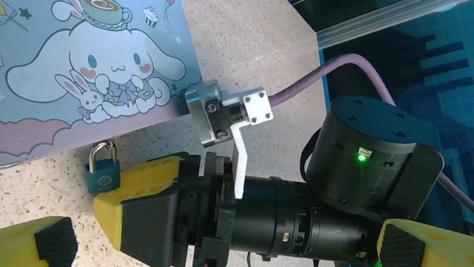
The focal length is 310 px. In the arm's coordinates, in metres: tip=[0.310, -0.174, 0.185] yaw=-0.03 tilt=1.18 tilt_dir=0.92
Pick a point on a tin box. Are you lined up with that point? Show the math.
Tin box: pixel (62, 34)
Where the gripper would land if it went straight down: (56, 235)
Gap right in the picture ≈ -0.021 m
Gap up in the picture ≈ 0.103 m
Picture right, in the arm's axes = (cos(yaw), sin(yaw)) = (cos(-0.03), sin(-0.03)) = (1.000, -0.030)
Picture up, in the arm's axes = (-sin(yaw), cos(yaw)) = (0.030, 1.000)
Move = gap right · picture right + gap up · picture up = -0.021 · (1.000, -0.030) + 0.103 · (0.030, 1.000) = (-0.018, 0.104) m
New position = tip + move = (0.310, -0.174) + (-0.018, 0.104) = (0.292, -0.070) m
Length of the move = √((-0.018)² + 0.104²) = 0.106 m
Lined up (within 0.02 m)? 0.106 ≥ 0.02, so no
